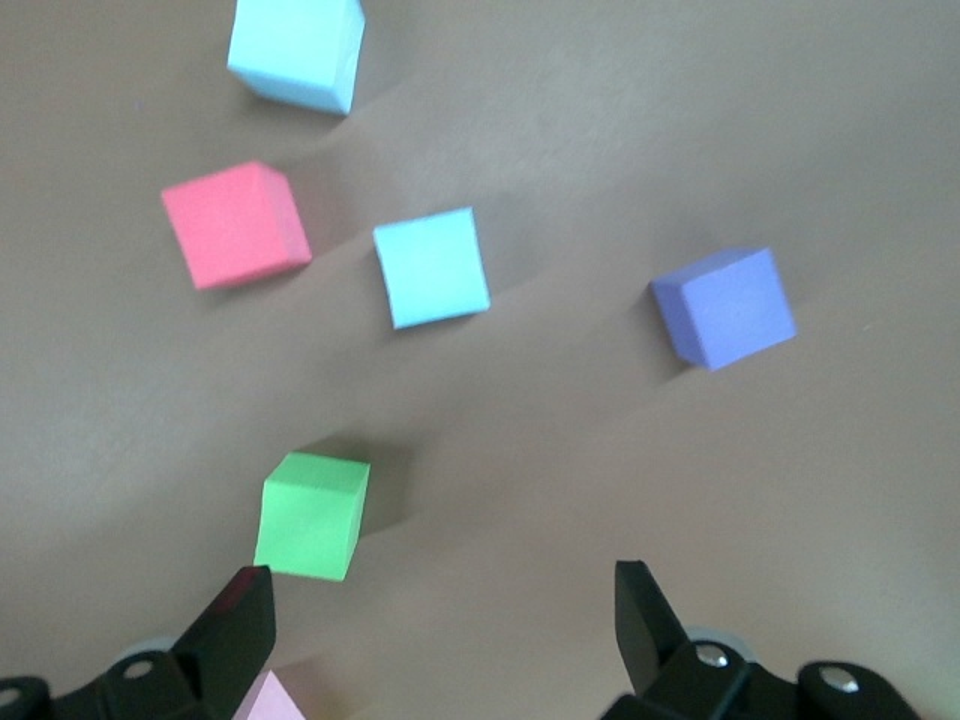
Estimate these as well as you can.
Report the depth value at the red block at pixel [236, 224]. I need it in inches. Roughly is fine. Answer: About 13 in.
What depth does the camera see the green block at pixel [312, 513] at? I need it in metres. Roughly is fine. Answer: About 0.37 m.
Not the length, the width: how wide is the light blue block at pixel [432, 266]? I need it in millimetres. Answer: About 60 mm.
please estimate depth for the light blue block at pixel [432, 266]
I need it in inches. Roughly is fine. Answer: About 14 in.
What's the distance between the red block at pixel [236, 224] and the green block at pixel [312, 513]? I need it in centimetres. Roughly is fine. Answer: About 19 cm.
